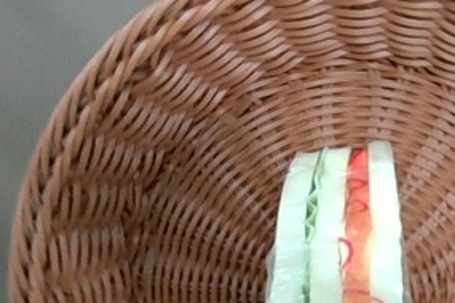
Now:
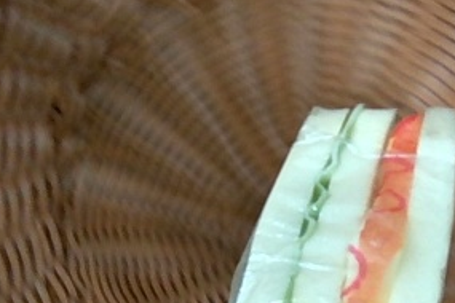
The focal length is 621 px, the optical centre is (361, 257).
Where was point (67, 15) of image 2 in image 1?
[136, 135]
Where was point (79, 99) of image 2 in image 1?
[143, 200]
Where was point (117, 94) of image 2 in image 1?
[173, 191]
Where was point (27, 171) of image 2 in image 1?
[106, 264]
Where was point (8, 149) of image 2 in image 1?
[93, 247]
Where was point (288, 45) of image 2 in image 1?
[310, 137]
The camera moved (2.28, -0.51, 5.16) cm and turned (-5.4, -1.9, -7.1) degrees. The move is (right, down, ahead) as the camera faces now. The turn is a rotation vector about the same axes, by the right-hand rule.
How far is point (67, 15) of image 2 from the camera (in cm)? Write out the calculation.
Match in image 1: (136, 135)
Lens distortion: small
With the camera's turn undone = (136, 135) rotated by (5.4, 1.9, 7.1) degrees = (174, 48)
Shift in x = 174 - 67 = 107 px
Pixels from centre = 174 - 361 = -187 px
Depth = (focal length * move right - pixels from centre * move ahead) / shift = (621 * 2.28 - (-187) * 5.16) / 107 = (1415.88 - (-964.92)) / 107 = 2380.8 / 107 = 22.3 cm
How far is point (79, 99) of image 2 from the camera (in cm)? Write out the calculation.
Match in image 1: (143, 200)
Lens distortion: small
With the camera's turn undone = (143, 200) rotated by (5.4, 1.9, 7.1) degrees = (175, 116)
Shift in x = 175 - 79 = 96 px
Pixels from centre = 175 - 361 = -186 px
Depth = (focal length * move right - pixels from centre * move ahead) / shift = (621 * 2.28 - (-186) * 5.16) / 96 = (1415.88 - (-959.76)) / 96 = 2375.64 / 96 = 24.7 cm
